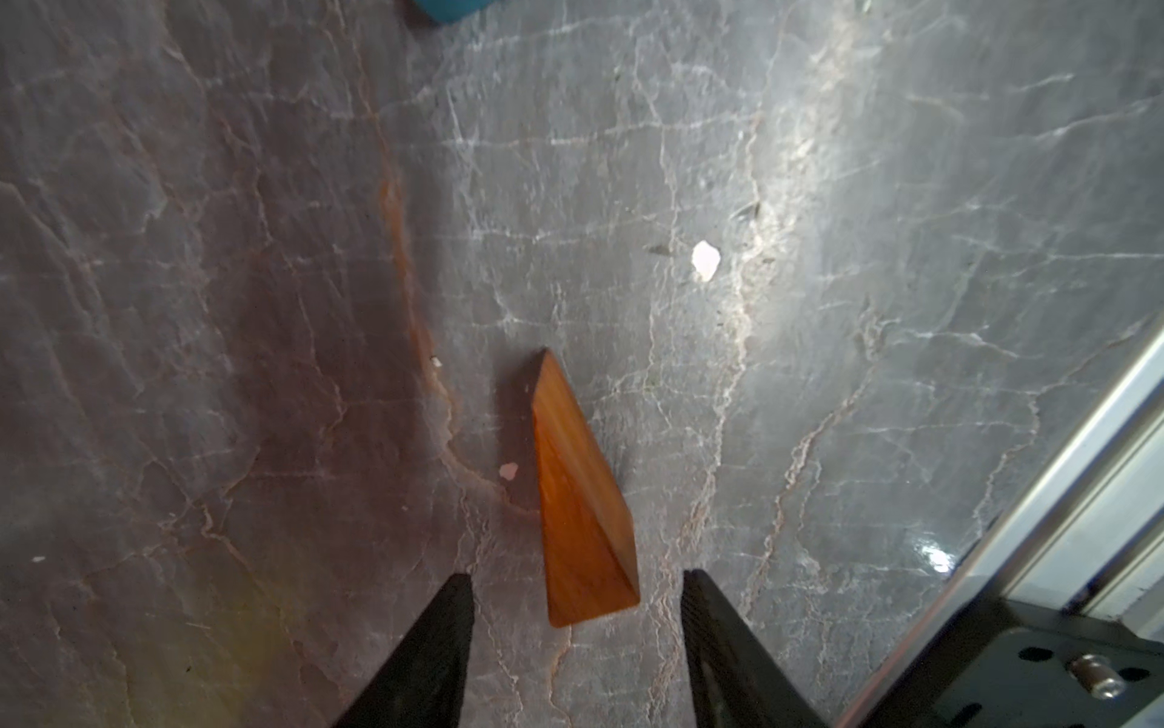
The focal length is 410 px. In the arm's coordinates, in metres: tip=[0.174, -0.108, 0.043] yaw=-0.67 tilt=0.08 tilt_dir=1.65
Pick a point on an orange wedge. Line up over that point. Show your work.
Orange wedge: at (579, 503)
Spot straight below the gripper: (578, 575)
Error right in the picture ≈ 0.000 m
Error up in the picture ≈ 0.021 m
Picture right, in the arm's axes = (cos(yaw), sin(yaw)) = (cos(-0.67), sin(-0.67)) = (0.784, -0.621)
Picture up, in the arm's axes = (-sin(yaw), cos(yaw)) = (0.621, 0.784)
Move = error right × picture right + error up × picture up = 0.000 × (0.784, -0.621) + 0.021 × (0.621, 0.784) = (0.013, 0.016) m
Goal = tip + move = (0.174, -0.108) + (0.013, 0.016) = (0.187, -0.092) m
Length of the move = √(0.013² + 0.016²) = 0.021 m
Already lined up (within 0.02 m)? 0.021 ≥ 0.02, so no
